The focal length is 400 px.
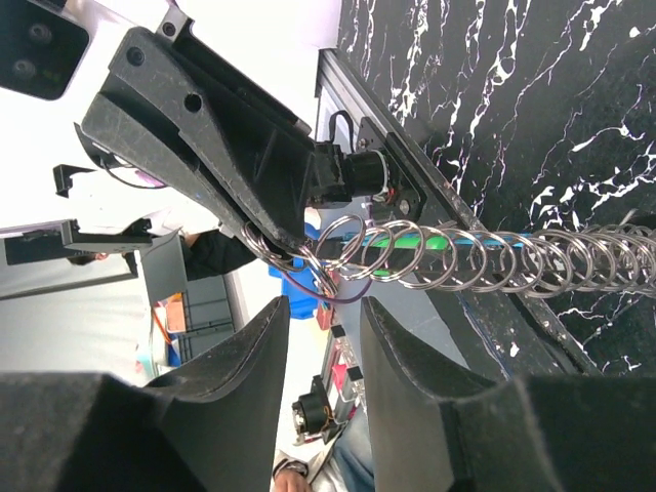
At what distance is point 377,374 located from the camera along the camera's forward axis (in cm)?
9.7

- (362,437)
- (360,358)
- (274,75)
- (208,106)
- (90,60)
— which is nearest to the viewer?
(208,106)

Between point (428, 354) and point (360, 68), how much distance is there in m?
0.607

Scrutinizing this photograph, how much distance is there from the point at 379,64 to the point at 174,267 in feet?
2.795

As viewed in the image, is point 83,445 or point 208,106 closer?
point 83,445

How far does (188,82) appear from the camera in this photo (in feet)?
0.566

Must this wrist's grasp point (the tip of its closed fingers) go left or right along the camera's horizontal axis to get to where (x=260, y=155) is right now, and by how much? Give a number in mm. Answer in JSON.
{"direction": "left", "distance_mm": 31}

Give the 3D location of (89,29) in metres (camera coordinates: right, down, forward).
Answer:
(-0.117, -0.108, 0.194)

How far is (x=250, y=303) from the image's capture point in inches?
97.14

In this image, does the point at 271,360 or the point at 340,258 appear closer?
the point at 271,360

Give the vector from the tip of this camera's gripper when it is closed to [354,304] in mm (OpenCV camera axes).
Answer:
(54, 94, 684)

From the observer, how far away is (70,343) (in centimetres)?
234.8

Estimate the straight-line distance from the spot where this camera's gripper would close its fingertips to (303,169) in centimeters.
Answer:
8.1

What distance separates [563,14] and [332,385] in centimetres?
92.8

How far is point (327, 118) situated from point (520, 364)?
573 millimetres

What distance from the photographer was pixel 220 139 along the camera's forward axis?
0.546 feet

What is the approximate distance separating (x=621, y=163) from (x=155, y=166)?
0.286 m

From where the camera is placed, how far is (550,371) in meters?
0.359

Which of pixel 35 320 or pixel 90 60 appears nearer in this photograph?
pixel 90 60

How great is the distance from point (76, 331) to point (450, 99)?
263.4 cm

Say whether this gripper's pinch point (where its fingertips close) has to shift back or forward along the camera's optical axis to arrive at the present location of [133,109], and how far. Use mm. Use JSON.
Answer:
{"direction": "forward", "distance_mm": 38}

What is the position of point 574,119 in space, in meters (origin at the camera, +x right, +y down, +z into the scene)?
(0.180, -0.096, 0.291)

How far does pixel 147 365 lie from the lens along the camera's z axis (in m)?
2.341

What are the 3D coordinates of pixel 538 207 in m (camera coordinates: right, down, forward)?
(0.177, -0.036, 0.336)

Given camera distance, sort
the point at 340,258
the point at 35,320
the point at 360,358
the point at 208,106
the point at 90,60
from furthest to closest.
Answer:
the point at 35,320 > the point at 360,358 > the point at 90,60 > the point at 208,106 > the point at 340,258

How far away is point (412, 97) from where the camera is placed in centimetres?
48.9

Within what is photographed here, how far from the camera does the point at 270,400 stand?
9.8cm
